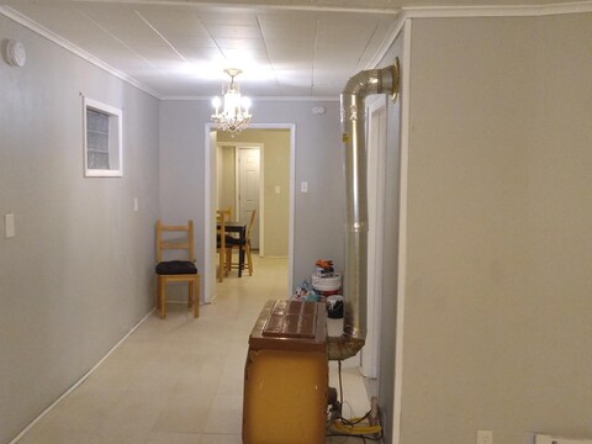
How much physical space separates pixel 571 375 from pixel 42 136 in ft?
9.30

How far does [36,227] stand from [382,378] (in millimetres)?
2030

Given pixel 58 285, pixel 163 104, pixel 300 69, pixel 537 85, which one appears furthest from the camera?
pixel 163 104

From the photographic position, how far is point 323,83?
14.6 feet

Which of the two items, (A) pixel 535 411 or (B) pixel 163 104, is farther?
(B) pixel 163 104

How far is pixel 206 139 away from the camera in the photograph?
534 centimetres

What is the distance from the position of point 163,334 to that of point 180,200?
1.54 m

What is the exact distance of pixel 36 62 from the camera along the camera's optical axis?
2.70 metres

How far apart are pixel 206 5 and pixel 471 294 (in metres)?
1.71

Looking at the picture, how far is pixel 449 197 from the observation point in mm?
2292

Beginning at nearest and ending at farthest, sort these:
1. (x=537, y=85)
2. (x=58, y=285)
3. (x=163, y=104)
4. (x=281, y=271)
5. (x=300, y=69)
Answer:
1. (x=537, y=85)
2. (x=58, y=285)
3. (x=300, y=69)
4. (x=163, y=104)
5. (x=281, y=271)

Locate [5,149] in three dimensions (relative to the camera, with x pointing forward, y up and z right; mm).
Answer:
(2397, 343, -1380)

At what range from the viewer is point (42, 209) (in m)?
2.78

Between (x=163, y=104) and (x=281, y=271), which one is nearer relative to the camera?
(x=163, y=104)

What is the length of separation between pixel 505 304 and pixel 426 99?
0.95m

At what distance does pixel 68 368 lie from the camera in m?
3.16

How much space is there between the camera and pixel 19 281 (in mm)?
2553

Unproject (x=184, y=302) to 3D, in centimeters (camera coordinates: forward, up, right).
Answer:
(544, -85, -118)

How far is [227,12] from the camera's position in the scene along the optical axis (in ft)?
7.80

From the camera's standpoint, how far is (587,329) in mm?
2280

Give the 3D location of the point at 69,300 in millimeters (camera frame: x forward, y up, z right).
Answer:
(3143, -485, -1401)

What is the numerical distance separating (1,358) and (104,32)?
1.76 m

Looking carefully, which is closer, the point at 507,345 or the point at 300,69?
the point at 507,345
